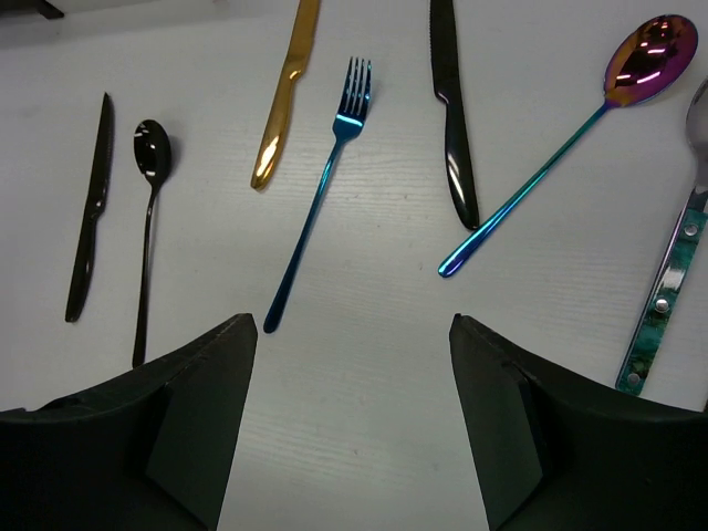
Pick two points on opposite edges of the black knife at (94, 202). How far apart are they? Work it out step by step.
True span ~ 20.2 cm
Edge pixels: (74, 321), (112, 105)
Span in pixels = sqrt((112 - 74)**2 + (321 - 105)**2) = 219 px
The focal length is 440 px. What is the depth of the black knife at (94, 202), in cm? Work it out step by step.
Depth = focal length * true span / span in pixels = 440 * 20.2 / 219 = 40.6 cm
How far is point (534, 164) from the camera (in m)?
0.287
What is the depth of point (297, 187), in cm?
33.8
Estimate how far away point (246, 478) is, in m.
0.318
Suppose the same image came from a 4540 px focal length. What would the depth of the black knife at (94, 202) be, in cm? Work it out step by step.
Depth = focal length * true span / span in pixels = 4540 * 20.2 / 219 = 418.8 cm
